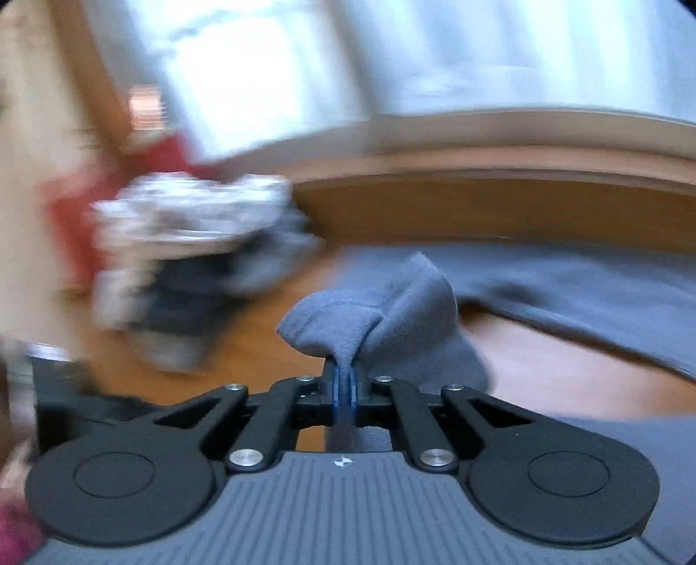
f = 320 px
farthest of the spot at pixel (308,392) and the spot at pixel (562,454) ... The spot at pixel (308,392)
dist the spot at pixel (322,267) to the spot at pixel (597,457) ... 47.8cm
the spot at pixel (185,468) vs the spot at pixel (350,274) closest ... The spot at pixel (185,468)
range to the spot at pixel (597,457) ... 4.7cm
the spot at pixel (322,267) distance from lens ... 51.1cm
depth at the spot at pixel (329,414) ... 9.5cm
